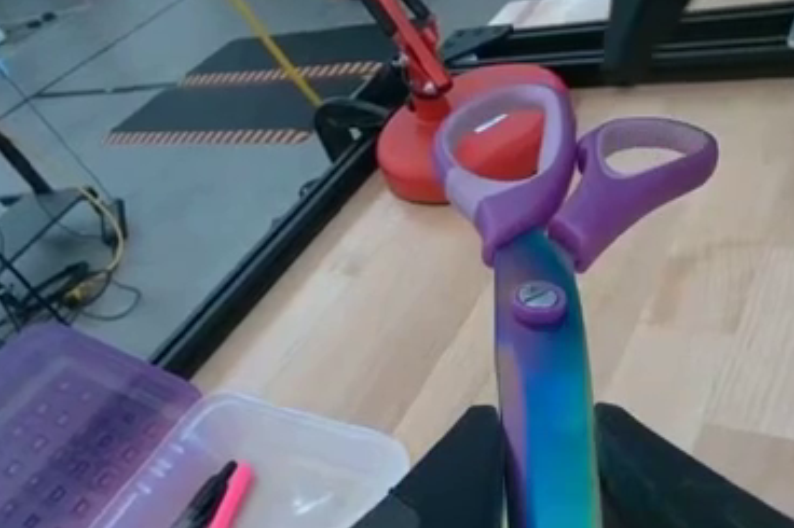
Raising the minimum range of a depth filter until one of the pink pen at column 236, row 488 or the rainbow blade at column 544, row 354 is dropped, which goes first?
a) the pink pen
b) the rainbow blade
b
Does the right side of the frame lie nearer to the purple-handled scissors at column 549, row 233 than the left side does?
a) yes
b) no
a
Which is nearer to bumping into the top border of the picture: the pink pen at column 236, row 488 or the purple-handled scissors at column 549, row 233?
a) the pink pen
b) the purple-handled scissors
b
Would denying that the rainbow blade at column 544, row 354 is to the right of the pink pen at column 236, row 488 be a mistake?
a) yes
b) no
a
If the image were flipped so that left becomes right, which side of the black pen at column 193, row 518 would the rainbow blade at column 544, row 354 be on, right or left?
a) left
b) right
a
What sign is the black pen at column 193, row 518's horizontal offset from centre if leftward counts as positive, positive or negative?
a) positive
b) negative
a
